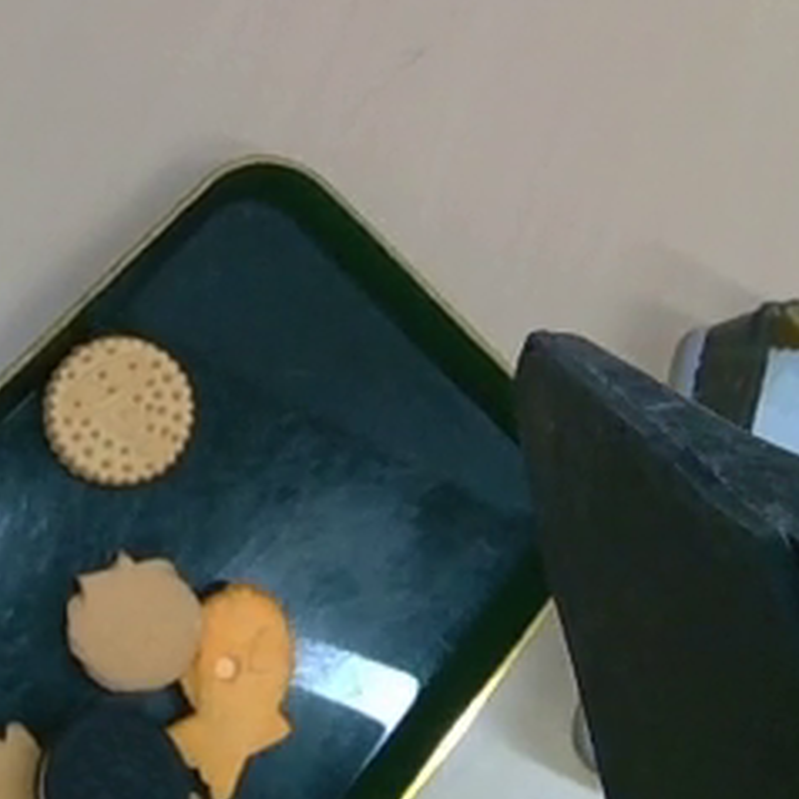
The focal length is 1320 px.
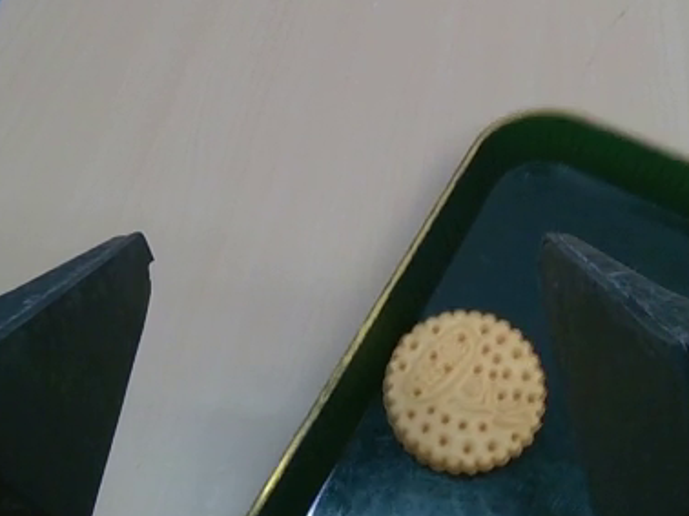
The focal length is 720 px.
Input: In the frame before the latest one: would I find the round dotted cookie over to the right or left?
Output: Left.
